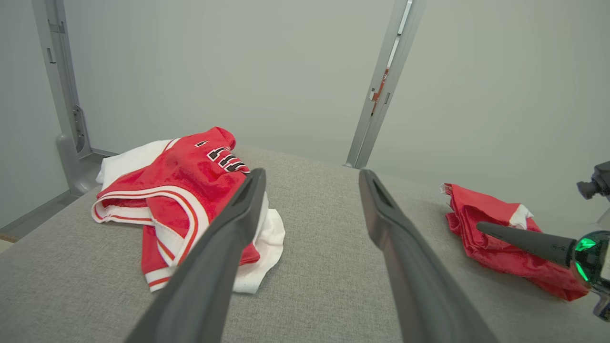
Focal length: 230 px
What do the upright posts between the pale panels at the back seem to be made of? Metal, probably aluminium
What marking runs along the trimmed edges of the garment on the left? Red and white stripes
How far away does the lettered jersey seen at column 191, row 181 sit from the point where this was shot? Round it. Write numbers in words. Twenty-seven centimetres.
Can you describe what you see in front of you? A crumpled red and white garment lies on a grey surface to the left, and another folded red item lies to the right. Two dark gripper fingers reach in from the bottom, and a dark arm-like part with a green light comes in from the right. Pale panels with metal frame posts stand behind the surface.
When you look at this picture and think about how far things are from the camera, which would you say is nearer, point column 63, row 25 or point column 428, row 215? Point column 428, row 215.
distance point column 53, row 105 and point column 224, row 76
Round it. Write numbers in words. Forty-four centimetres.
